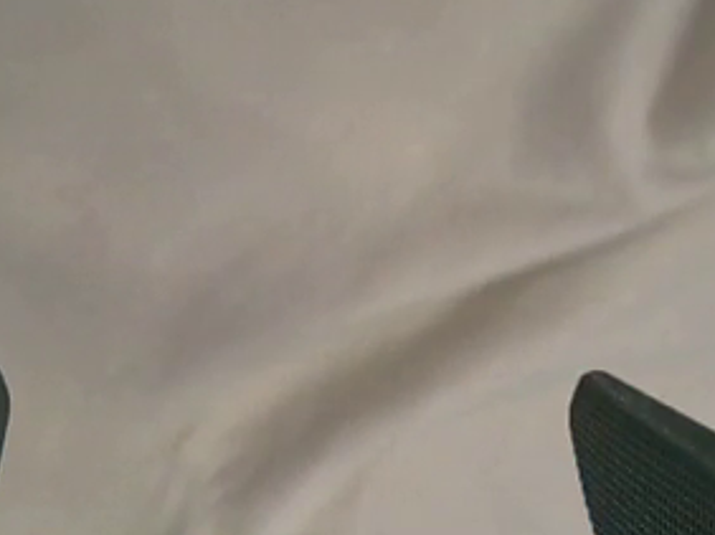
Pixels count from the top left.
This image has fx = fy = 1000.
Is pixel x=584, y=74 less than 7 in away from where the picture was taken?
no
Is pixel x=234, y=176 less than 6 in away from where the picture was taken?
no
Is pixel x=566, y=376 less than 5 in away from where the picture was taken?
no
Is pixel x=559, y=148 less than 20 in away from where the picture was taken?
yes
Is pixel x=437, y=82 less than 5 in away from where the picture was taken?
no
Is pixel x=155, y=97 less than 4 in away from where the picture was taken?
no
